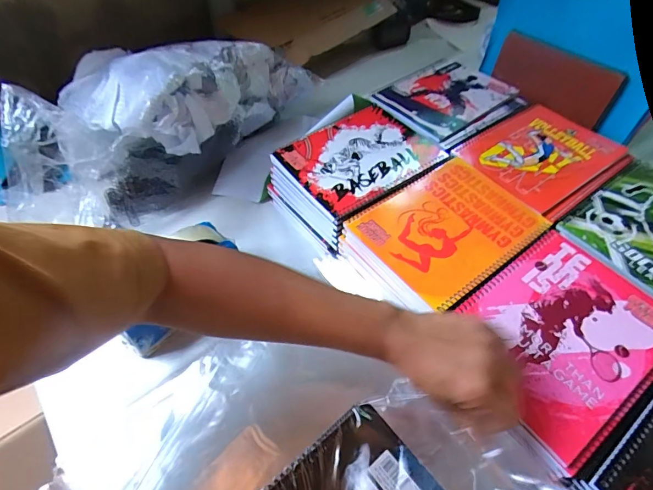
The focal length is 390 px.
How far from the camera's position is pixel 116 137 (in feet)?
1.61

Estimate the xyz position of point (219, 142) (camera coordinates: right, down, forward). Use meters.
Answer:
(-0.161, -0.155, 0.584)

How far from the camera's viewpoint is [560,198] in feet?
1.59

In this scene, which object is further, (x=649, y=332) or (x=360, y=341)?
(x=649, y=332)

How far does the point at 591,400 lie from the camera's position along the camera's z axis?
334 mm

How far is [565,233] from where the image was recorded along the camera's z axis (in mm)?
452

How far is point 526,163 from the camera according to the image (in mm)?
524

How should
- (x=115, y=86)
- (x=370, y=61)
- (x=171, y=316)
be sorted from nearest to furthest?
(x=171, y=316), (x=115, y=86), (x=370, y=61)

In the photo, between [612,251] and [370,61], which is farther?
[370,61]

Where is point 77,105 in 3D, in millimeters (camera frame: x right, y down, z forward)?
(-282, -158, 438)

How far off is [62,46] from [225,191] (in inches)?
21.44

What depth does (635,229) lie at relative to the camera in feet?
1.48

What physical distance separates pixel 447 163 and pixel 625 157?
0.25m

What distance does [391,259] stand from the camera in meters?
0.43

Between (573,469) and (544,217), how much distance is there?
27.3 centimetres

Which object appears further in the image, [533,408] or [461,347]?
[533,408]

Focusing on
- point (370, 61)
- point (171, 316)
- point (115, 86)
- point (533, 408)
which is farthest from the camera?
point (370, 61)

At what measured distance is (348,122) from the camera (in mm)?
571

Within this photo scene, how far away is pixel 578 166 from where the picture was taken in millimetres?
520

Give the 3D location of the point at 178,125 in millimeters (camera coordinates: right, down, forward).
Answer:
(-194, -157, 508)

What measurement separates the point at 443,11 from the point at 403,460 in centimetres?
107.9

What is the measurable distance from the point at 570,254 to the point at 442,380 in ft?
0.79

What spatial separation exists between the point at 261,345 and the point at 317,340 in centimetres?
17.2
